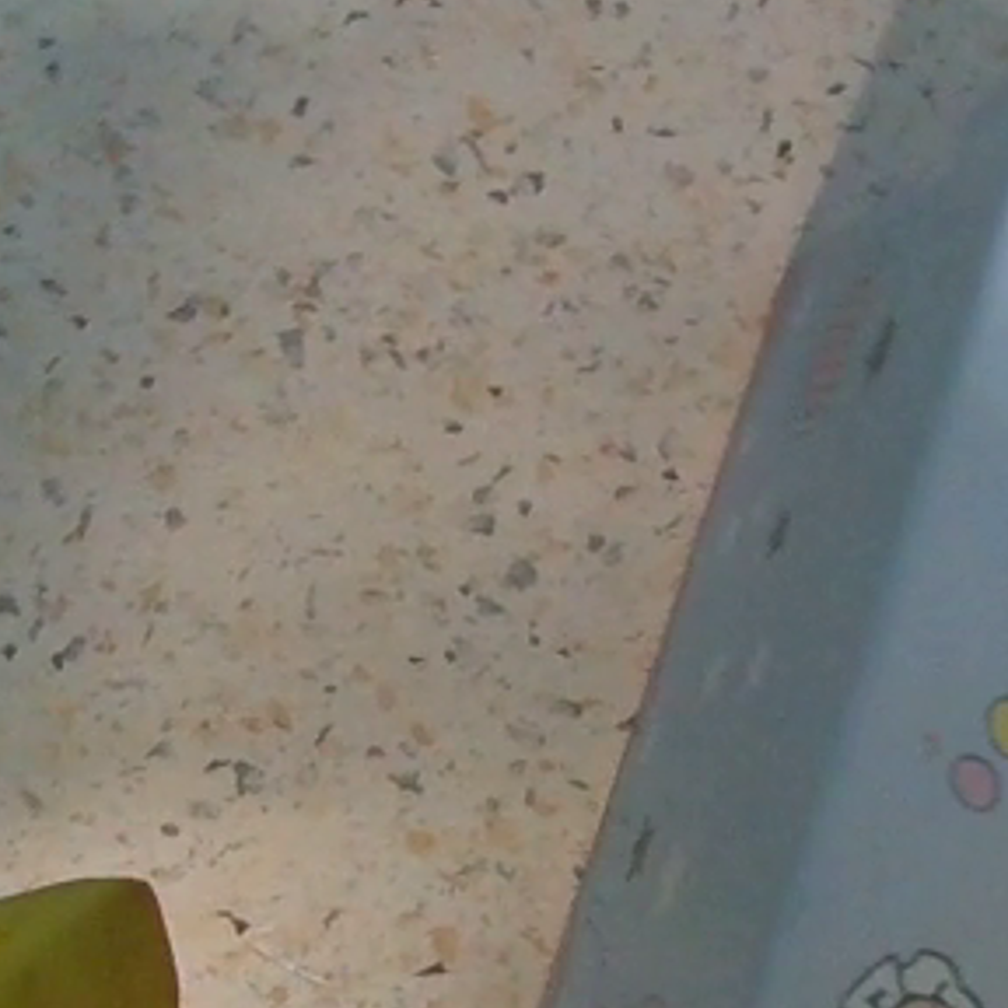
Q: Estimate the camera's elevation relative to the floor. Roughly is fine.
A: 0.16 m
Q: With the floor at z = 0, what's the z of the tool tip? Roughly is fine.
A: 0.06 m
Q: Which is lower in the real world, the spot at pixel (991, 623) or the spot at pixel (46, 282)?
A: The spot at pixel (46, 282)
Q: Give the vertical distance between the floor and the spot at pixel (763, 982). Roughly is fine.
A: 0.07 m
